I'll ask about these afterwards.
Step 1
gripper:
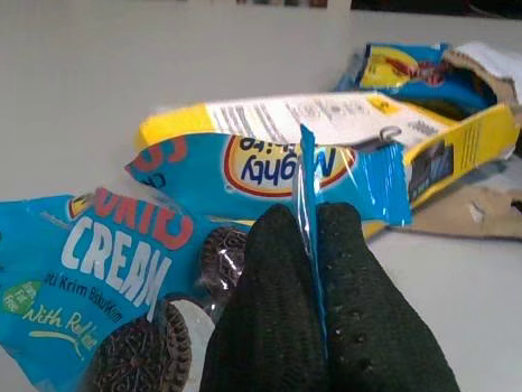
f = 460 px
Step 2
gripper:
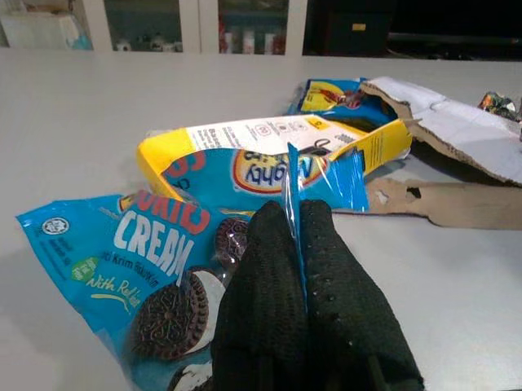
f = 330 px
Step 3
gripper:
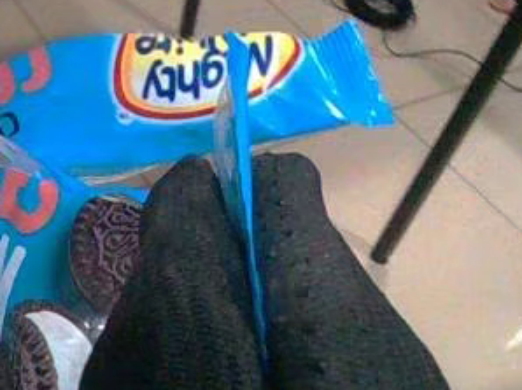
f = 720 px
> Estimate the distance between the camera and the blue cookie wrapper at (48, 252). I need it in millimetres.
123 millimeters
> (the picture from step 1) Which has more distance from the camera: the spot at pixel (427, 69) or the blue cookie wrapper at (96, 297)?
the spot at pixel (427, 69)
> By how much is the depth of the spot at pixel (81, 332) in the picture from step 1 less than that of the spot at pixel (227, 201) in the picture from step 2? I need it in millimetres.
61 millimeters
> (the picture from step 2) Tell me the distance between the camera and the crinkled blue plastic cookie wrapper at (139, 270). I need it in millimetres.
146 millimeters
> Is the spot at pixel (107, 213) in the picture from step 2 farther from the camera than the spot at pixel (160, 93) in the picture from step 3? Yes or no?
yes
